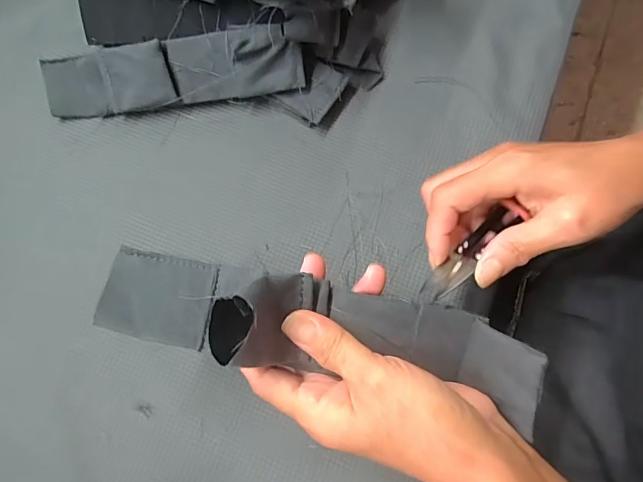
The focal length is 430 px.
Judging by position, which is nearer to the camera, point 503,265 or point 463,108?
point 503,265

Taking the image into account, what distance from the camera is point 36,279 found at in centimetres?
33.1

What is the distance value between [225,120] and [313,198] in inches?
3.87

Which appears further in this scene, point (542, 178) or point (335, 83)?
point (335, 83)

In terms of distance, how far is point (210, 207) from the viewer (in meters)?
0.34

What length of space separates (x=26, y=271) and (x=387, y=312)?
282 millimetres

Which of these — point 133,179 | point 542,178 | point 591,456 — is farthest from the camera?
point 133,179

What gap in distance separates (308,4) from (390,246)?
0.18 metres

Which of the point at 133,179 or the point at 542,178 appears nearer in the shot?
the point at 542,178

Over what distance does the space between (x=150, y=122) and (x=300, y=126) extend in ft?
0.40

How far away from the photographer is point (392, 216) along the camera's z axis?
0.32 metres

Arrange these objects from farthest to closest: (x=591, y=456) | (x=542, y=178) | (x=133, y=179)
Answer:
(x=133, y=179) → (x=591, y=456) → (x=542, y=178)

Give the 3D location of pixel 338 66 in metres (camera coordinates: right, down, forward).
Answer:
(0.013, -0.138, 0.344)

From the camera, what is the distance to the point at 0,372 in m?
0.31

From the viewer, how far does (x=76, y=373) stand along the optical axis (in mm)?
306

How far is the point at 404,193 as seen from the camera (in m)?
0.33

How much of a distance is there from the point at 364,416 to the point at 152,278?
0.12m

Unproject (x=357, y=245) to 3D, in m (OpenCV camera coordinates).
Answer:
(0.026, 0.003, 0.318)

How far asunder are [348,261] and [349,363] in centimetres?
12.7

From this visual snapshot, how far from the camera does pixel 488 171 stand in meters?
0.23

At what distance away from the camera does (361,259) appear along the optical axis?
315mm

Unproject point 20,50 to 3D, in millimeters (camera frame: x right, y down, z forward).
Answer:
(-254, -161, 366)

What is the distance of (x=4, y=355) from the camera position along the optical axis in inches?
12.25
